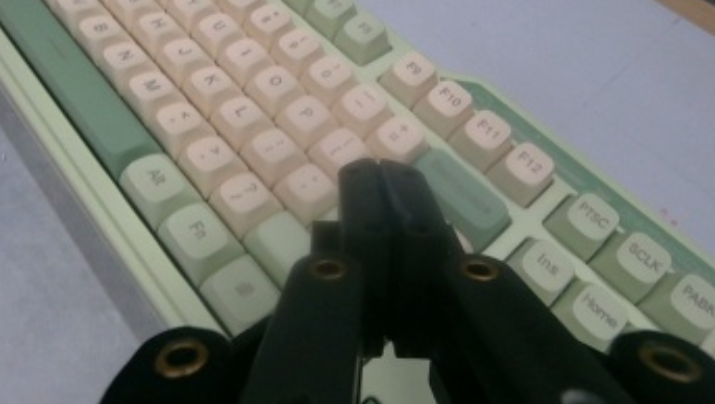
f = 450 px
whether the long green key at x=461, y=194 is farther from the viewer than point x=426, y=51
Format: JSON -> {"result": false}
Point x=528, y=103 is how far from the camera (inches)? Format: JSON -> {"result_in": 9.4}
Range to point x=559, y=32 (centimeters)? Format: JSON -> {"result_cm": 28.3}
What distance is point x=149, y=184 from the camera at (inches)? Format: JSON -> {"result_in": 5.4}
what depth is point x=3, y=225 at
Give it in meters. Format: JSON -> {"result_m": 0.150}
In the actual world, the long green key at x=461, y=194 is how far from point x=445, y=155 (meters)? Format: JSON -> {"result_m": 0.016}
